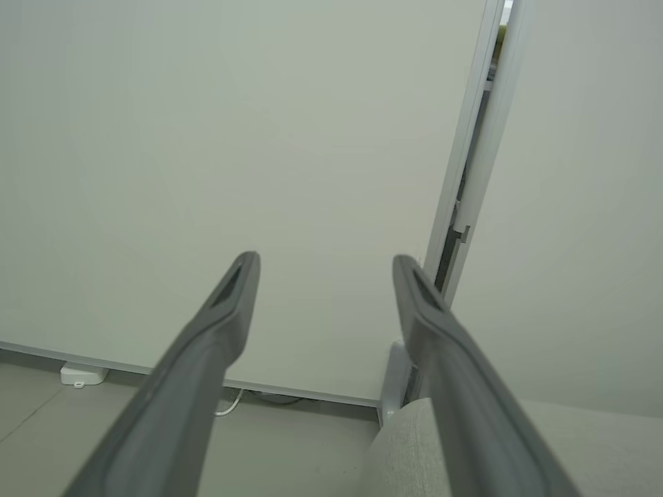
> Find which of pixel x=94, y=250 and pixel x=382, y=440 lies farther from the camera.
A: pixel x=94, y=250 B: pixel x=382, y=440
A: pixel x=94, y=250
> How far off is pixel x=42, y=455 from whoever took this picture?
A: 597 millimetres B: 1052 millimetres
A: 597 millimetres
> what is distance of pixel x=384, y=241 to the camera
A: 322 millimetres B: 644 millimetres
B: 644 millimetres
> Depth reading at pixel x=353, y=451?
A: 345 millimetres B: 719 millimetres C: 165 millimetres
B: 719 millimetres
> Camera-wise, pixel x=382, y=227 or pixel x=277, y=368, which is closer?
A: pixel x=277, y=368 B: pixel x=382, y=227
B: pixel x=382, y=227
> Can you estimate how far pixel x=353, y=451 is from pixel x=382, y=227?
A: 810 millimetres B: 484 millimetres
B: 484 millimetres
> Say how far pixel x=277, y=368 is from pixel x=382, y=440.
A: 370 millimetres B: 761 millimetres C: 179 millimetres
A: 370 millimetres
